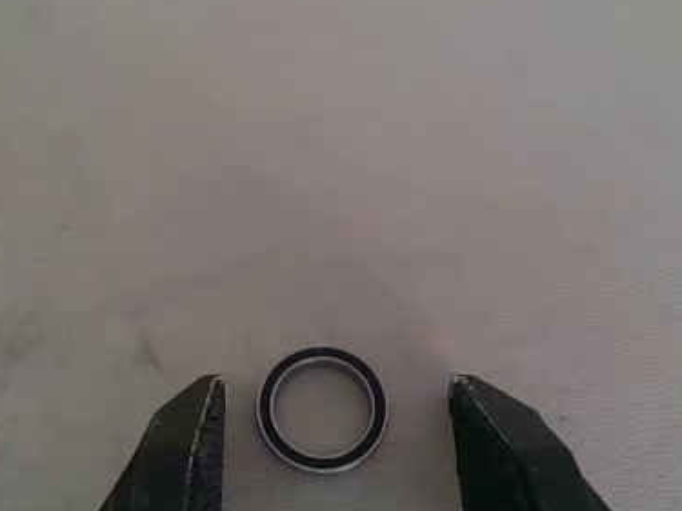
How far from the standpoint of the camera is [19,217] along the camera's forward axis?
0.119 meters

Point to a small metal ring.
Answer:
(322, 406)

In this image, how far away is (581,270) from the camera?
0.399ft

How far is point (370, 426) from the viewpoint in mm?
106

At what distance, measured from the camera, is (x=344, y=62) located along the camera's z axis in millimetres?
138

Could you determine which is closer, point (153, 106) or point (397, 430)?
point (397, 430)

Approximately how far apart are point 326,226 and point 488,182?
29 millimetres

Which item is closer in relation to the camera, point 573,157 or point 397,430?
point 397,430

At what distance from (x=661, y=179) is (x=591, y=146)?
0.013m

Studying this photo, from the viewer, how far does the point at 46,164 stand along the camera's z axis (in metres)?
0.124

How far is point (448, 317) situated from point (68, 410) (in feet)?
0.200

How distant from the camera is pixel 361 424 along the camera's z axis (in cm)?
10.8

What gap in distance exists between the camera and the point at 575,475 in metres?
0.077

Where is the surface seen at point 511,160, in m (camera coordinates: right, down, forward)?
(0.029, -0.016, 0.130)

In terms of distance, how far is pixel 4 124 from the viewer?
12.8 cm

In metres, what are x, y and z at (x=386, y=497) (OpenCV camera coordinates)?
(0.006, 0.035, 0.103)

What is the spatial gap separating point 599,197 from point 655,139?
16 mm
